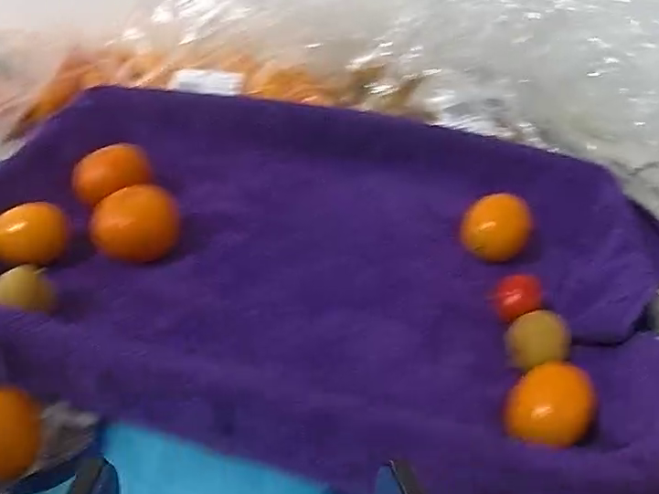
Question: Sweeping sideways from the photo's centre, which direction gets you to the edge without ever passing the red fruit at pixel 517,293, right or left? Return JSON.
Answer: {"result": "left"}

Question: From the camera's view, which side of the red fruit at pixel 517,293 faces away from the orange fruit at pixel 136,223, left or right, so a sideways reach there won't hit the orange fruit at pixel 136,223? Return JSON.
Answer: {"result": "right"}

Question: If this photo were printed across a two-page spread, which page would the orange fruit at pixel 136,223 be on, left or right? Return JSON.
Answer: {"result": "left"}

